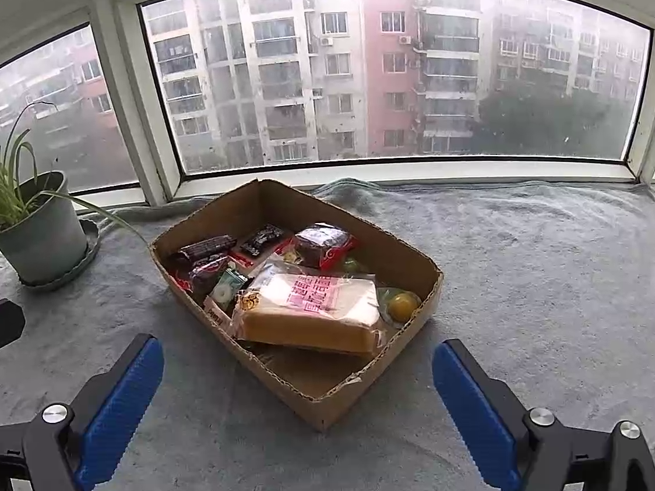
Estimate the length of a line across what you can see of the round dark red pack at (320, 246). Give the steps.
Real span ≈ 5.7 cm
Endpoints: (294, 238), (346, 254)
Span in pixels = √((346 − 294)² + (254 − 238)²) = 54 px
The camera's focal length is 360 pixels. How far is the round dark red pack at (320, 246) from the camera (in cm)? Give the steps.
Depth = focal length × real span ÷ span in pixels = 360 × 5.7 ÷ 54 = 38.0 cm
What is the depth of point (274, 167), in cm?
53.7
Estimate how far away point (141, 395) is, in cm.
9.1
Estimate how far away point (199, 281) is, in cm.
35.3
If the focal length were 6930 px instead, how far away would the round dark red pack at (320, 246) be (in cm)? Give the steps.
Depth = focal length × real span ÷ span in pixels = 6930 × 5.7 ÷ 54 = 731.5 cm
